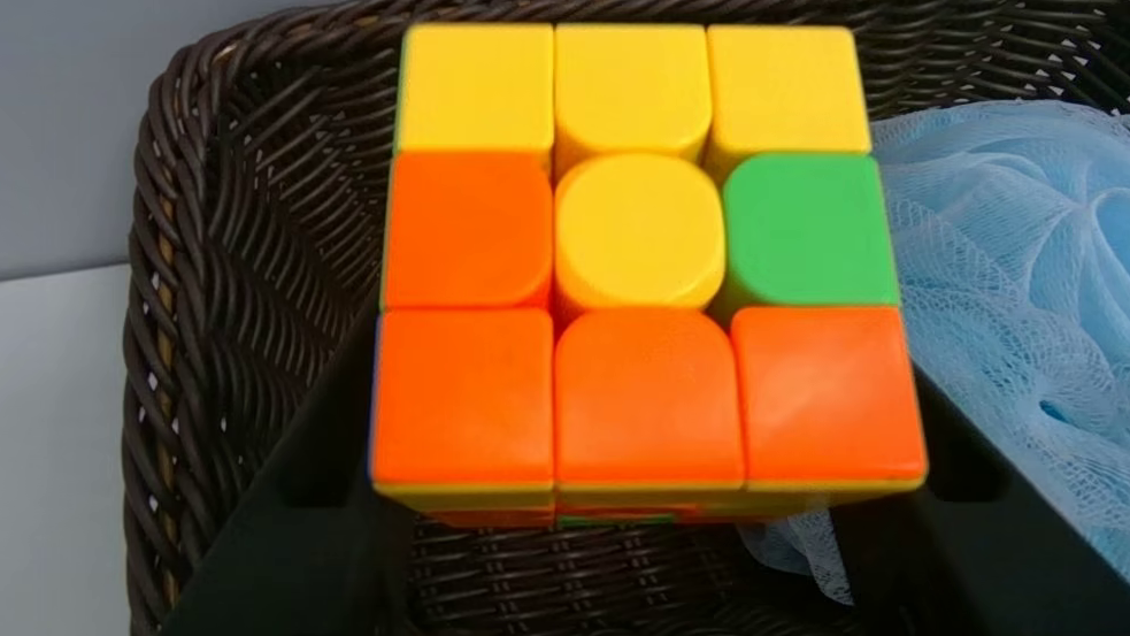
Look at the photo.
Input: Order the puzzle cube and the light-blue bath puff by distance to the camera: which is closest?
Output: Looks like the puzzle cube.
Input: Judging by the image, how wide do you think the puzzle cube is?
Output: 0.019 m, roughly.
Input: The puzzle cube at pixel (640, 266) and the light-blue bath puff at pixel (1077, 276): distance?
Output: Best guess: 0.115 m.
